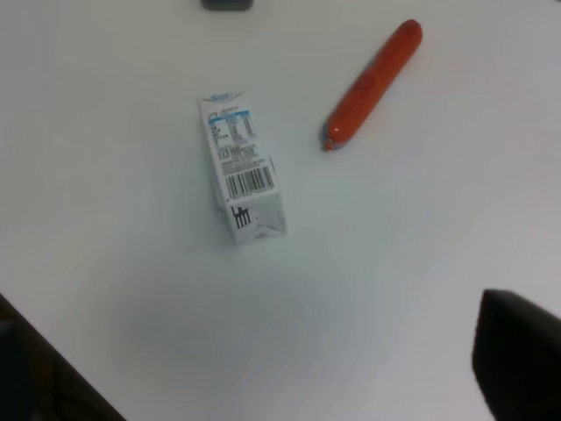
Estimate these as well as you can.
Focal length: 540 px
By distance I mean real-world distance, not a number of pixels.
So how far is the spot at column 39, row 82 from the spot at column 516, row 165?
Estimated: 16.9 inches.

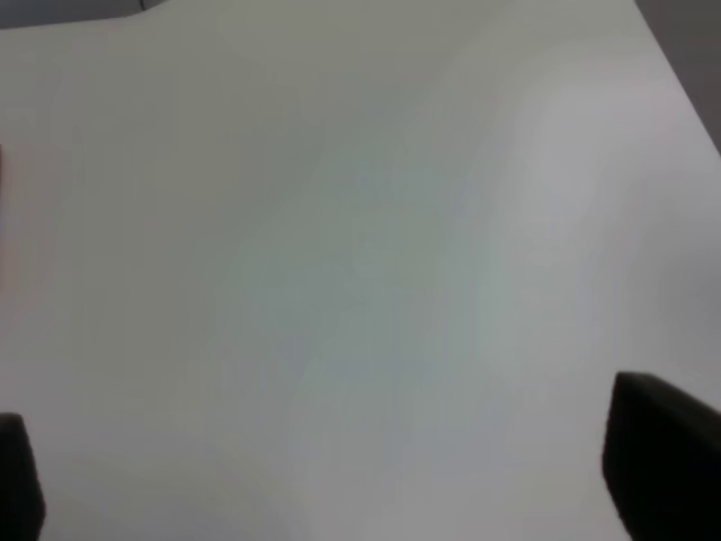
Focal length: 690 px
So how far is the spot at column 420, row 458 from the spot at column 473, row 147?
Estimated: 9.4 inches.

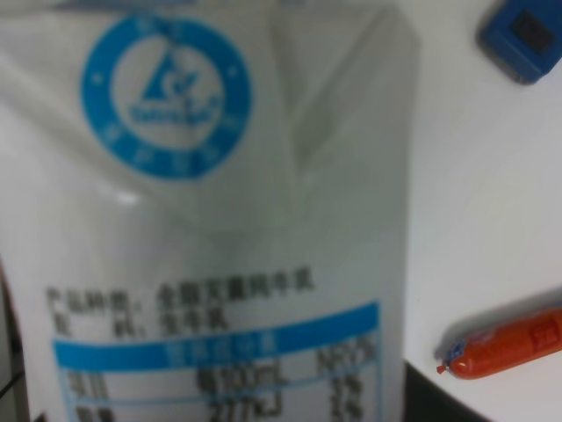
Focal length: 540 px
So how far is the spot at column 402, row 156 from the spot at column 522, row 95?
Estimated: 4.1 inches.

